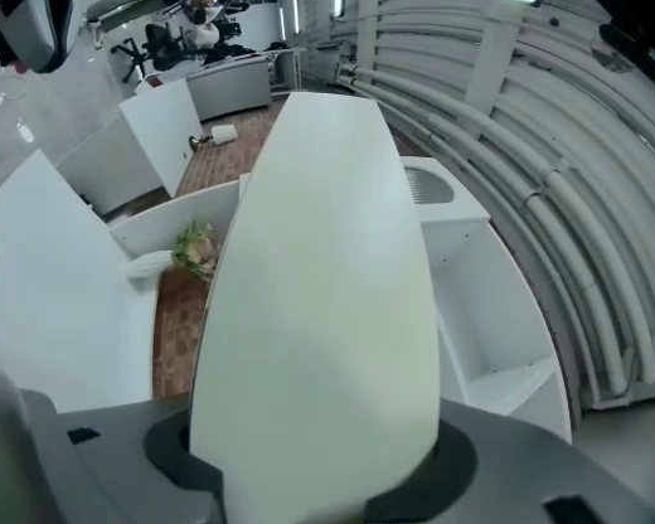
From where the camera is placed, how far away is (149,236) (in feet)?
1.656

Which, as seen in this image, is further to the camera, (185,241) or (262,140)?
(262,140)

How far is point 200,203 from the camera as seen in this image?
1.648ft

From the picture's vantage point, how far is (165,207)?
18.19 inches

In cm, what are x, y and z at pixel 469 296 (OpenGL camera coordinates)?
(47.0, -10.2, -55.2)

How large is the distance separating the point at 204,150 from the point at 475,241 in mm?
1922

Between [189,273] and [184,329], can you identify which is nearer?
[184,329]

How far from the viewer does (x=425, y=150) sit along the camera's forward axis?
141.1 cm

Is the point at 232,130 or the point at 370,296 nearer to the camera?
the point at 370,296

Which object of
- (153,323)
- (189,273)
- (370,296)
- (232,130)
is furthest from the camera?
(232,130)

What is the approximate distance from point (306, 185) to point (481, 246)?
2.045 ft

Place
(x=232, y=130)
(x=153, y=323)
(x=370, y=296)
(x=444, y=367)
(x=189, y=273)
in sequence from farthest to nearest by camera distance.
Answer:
(x=232, y=130) > (x=189, y=273) > (x=153, y=323) > (x=444, y=367) > (x=370, y=296)

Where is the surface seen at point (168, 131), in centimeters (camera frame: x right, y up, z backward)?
(-103.8, 92.4, -92.0)

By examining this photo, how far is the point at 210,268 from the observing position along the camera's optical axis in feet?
1.922

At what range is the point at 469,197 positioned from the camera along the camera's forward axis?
1.624 feet

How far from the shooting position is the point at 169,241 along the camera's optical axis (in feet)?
1.834

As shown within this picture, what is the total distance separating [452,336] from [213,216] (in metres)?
0.859

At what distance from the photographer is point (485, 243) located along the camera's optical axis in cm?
47.9

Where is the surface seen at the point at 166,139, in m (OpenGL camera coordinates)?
(-1.021, 0.850, -0.907)

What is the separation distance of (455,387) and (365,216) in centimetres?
35.5

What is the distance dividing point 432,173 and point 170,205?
0.814 m

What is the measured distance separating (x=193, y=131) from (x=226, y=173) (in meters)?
0.866

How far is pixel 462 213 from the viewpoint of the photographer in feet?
1.461
